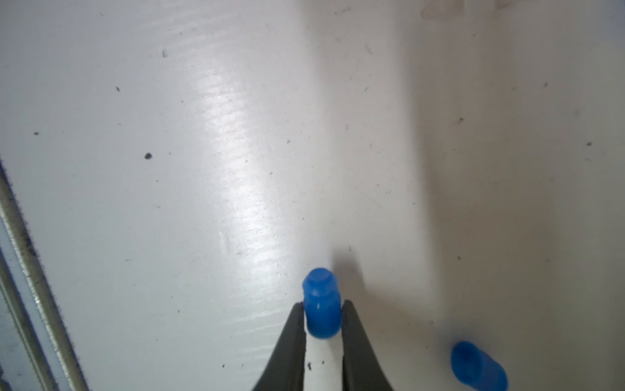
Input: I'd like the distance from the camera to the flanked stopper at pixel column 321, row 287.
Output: Maybe 87 mm.
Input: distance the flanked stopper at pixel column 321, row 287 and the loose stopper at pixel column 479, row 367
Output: That's roughly 78 mm.
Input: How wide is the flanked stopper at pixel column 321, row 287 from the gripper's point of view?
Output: I'd say 15 mm.
